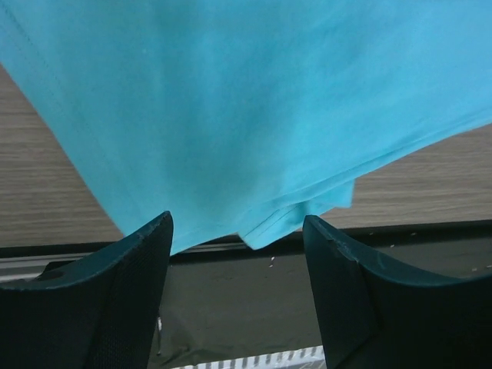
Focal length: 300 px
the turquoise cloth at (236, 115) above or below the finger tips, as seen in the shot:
above
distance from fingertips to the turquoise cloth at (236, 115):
2.6 in
